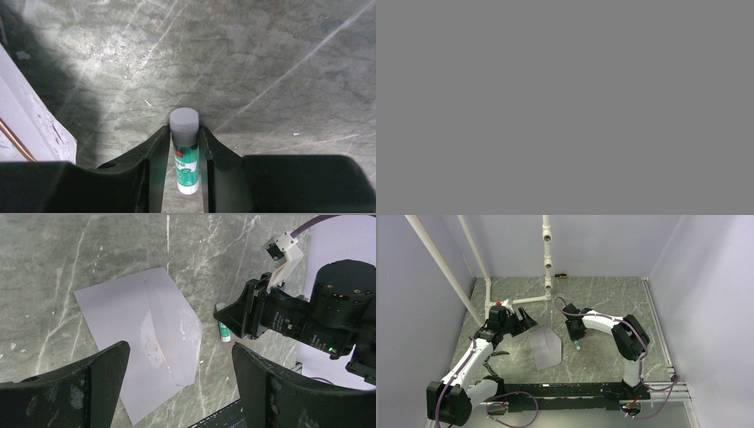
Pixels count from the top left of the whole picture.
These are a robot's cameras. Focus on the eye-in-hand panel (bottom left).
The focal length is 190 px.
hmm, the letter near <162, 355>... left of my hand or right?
Left.
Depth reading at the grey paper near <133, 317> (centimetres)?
~27.7 centimetres.
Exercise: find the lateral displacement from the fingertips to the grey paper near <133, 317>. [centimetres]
Left by 7.3 centimetres.
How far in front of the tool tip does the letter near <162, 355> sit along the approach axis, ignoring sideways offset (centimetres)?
~7.8 centimetres.
